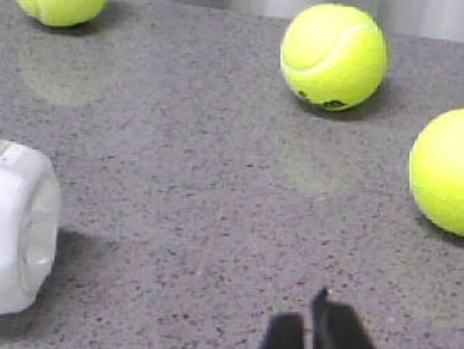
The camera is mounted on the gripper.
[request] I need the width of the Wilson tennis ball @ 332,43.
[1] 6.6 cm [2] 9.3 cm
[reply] [1] 6.6 cm
